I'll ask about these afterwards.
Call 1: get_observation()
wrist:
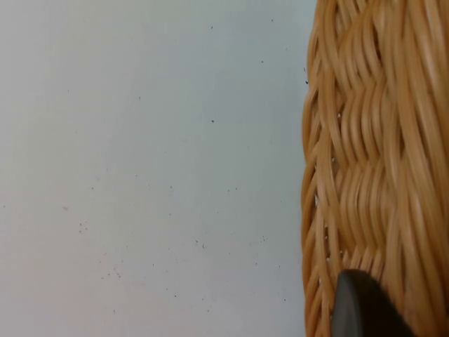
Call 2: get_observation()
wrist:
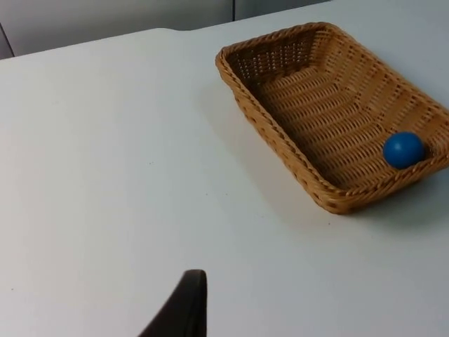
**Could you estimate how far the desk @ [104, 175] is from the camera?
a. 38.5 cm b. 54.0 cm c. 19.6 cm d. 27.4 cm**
b

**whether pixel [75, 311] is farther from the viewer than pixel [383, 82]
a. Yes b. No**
b

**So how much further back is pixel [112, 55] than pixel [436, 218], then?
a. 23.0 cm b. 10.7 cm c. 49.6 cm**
a

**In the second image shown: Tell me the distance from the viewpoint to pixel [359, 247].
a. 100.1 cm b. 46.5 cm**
b

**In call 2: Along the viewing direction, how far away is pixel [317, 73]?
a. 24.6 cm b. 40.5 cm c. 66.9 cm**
c

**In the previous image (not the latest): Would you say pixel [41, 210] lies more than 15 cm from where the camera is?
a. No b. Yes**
b

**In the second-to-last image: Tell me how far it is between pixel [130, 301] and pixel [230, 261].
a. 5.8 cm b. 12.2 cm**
a

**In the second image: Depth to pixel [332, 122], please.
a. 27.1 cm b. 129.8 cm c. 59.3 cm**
c

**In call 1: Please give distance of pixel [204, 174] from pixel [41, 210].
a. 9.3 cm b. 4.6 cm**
a

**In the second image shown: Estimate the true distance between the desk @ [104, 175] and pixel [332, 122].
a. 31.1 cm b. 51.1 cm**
a

